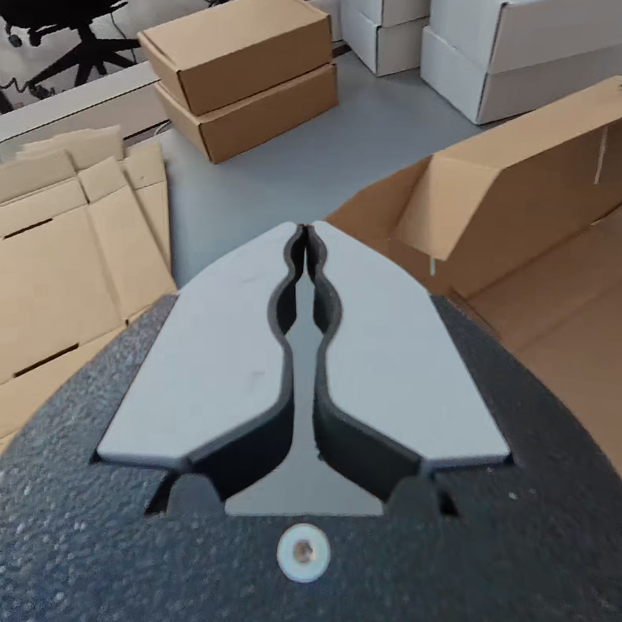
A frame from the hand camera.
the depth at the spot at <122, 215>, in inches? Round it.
14 in

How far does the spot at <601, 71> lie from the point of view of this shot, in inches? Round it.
14 in

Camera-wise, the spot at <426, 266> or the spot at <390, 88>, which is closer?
The spot at <426, 266>

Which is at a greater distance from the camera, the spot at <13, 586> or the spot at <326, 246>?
The spot at <326, 246>

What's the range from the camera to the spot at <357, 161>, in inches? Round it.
15 in

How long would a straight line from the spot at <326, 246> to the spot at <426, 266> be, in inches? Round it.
5 in

